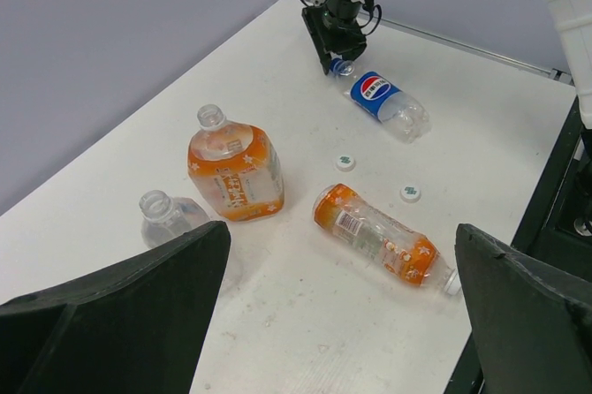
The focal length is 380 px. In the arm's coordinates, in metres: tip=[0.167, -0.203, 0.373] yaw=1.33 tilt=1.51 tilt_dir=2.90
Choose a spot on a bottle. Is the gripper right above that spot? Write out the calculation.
Bottle: pixel (396, 247)
Where the gripper would land: (358, 382)
Offset right in the picture ≈ 0.049 m
Offset up in the picture ≈ 0.146 m
Picture right, in the arm's axes = (cos(yaw), sin(yaw)) = (cos(1.33), sin(1.33)) = (0.238, 0.971)
Picture up, in the arm's axes = (-sin(yaw), cos(yaw)) = (-0.971, 0.238)
Move = offset right × picture right + offset up × picture up = 0.049 × (0.238, 0.971) + 0.146 × (-0.971, 0.238) = (-0.130, 0.082) m
Goal = tip + move = (0.167, -0.203) + (-0.130, 0.082) = (0.037, -0.121) m
Length of the move = √((-0.130)² + 0.082²) = 0.154 m
Lined up (within 0.02 m)? 0.154 ≥ 0.02, so no
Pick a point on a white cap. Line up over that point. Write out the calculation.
White cap: pixel (451, 288)
Where the gripper would land: (358, 382)
Offset right in the picture ≈ 0.116 m
Offset up in the picture ≈ 0.102 m
Picture right, in the arm's axes = (cos(yaw), sin(yaw)) = (cos(1.33), sin(1.33)) = (0.238, 0.971)
Picture up, in the arm's axes = (-sin(yaw), cos(yaw)) = (-0.971, 0.238)
Move = offset right × picture right + offset up × picture up = 0.116 × (0.238, 0.971) + 0.102 × (-0.971, 0.238) = (-0.071, 0.137) m
Goal = tip + move = (0.167, -0.203) + (-0.071, 0.137) = (0.096, -0.066) m
Length of the move = √((-0.071)² + 0.137²) = 0.154 m
Lined up to begin with (within 0.02 m)? 0.154 ≥ 0.02, so no
